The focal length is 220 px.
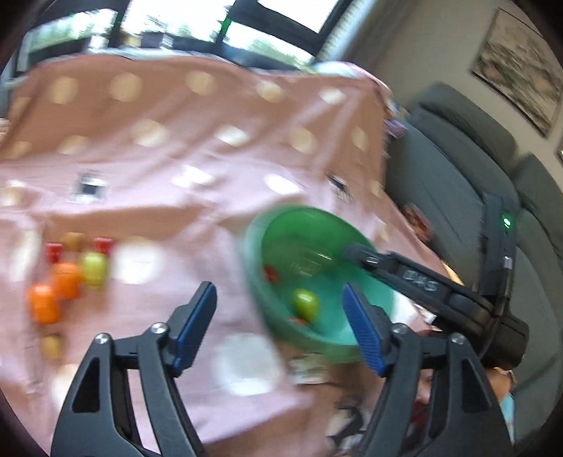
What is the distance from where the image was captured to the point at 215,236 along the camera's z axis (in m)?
0.268

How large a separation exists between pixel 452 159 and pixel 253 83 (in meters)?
0.794

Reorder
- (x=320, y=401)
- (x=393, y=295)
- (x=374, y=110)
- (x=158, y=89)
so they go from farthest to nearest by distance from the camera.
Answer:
(x=374, y=110) → (x=158, y=89) → (x=393, y=295) → (x=320, y=401)

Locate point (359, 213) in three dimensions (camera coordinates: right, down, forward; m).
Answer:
(0.209, -0.046, 0.558)

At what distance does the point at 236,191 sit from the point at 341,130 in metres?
0.374

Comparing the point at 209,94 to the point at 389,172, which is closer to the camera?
the point at 209,94

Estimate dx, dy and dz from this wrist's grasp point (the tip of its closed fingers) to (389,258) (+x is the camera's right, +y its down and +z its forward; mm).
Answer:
(72, -16, 1)

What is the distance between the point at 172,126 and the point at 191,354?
0.471 m

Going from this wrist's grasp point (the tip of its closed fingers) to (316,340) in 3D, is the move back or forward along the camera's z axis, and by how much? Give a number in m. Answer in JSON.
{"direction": "forward", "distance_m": 0.041}

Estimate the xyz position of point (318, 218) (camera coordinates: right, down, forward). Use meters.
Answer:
(0.055, -0.018, 0.323)

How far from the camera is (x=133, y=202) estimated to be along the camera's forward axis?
0.810 ft

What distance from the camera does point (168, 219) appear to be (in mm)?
264

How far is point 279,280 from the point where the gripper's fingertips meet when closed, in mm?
166

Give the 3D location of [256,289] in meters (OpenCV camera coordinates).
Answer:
(-0.027, 0.061, 0.216)

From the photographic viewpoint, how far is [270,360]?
0.605 ft

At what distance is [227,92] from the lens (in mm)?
465

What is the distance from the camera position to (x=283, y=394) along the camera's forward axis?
0.533ft

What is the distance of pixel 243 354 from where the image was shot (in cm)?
19.2

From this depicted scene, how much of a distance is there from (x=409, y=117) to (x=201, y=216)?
1049 mm

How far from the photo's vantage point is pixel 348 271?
333 millimetres

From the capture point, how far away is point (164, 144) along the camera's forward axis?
0.370 metres

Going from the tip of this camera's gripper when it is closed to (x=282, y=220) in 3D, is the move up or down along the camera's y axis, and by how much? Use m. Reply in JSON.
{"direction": "up", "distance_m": 0.047}

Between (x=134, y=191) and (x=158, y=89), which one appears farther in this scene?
(x=158, y=89)

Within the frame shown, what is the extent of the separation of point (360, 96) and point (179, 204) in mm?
603

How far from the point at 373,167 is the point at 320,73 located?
35.3 cm

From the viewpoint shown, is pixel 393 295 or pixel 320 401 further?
pixel 393 295

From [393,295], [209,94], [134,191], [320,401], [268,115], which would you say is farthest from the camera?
[268,115]
